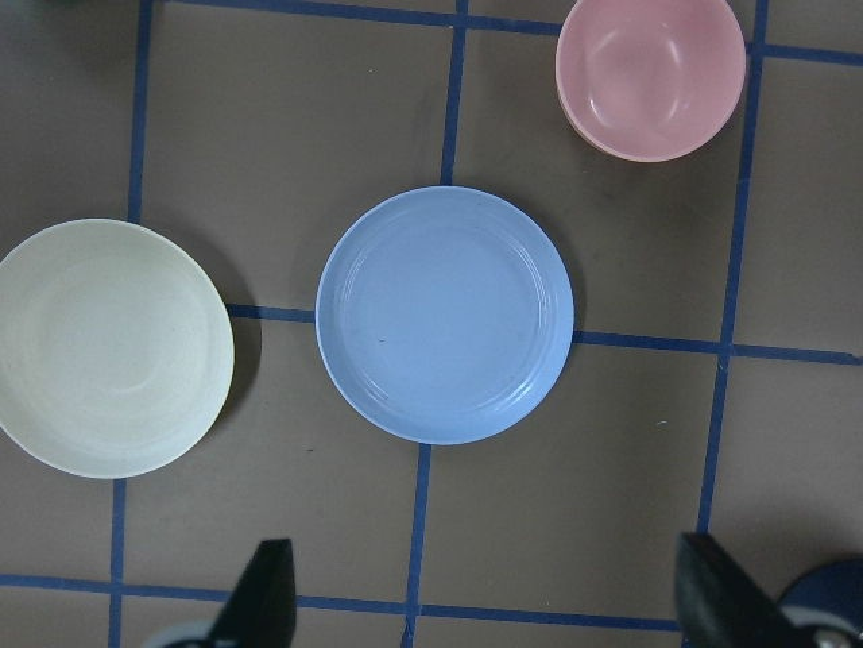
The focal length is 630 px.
For alignment with the pink plate @ (651, 70), the direction of travel is right.
Measured along the approach axis, the fingertips are short of the pink plate @ (651, 70) by 355 mm.
The up/down move of the end effector in its own frame that lines it up with the pink plate @ (651, 70) is 217 mm up.
